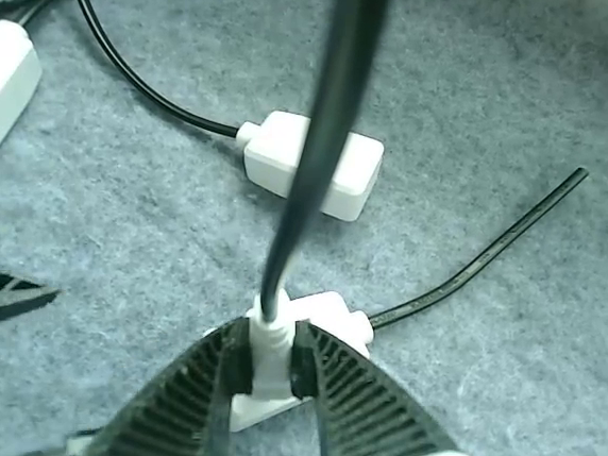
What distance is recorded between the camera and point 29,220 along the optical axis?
0.175 metres

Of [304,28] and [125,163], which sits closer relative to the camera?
[125,163]

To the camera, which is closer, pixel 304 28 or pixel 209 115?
pixel 209 115

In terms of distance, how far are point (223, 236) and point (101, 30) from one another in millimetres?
107

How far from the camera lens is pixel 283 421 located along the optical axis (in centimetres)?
15.9

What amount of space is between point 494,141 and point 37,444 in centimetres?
22.1

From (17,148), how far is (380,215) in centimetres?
14.3

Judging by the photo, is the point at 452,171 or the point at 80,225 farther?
the point at 452,171

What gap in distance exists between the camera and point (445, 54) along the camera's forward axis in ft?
0.834

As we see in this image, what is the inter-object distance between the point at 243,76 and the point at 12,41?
0.091m

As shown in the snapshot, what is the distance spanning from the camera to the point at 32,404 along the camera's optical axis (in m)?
0.150

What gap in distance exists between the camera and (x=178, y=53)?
22.1 centimetres

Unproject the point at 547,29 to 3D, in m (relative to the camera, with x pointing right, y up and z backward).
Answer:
(0.142, 0.115, -0.278)

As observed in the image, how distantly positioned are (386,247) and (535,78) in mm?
141

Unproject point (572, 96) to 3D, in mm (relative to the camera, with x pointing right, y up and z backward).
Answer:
(145, 71, -257)

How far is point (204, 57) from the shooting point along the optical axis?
0.223 m

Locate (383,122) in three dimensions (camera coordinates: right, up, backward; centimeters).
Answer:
(3.7, 4.9, -22.5)

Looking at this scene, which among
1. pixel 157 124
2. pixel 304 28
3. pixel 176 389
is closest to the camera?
pixel 176 389

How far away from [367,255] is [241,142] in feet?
0.223

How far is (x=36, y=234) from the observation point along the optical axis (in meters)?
0.173

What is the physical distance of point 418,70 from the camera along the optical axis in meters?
0.245

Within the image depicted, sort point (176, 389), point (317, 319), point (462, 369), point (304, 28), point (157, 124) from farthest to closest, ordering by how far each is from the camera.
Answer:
1. point (304, 28)
2. point (157, 124)
3. point (462, 369)
4. point (317, 319)
5. point (176, 389)

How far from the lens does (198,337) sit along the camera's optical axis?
0.166m
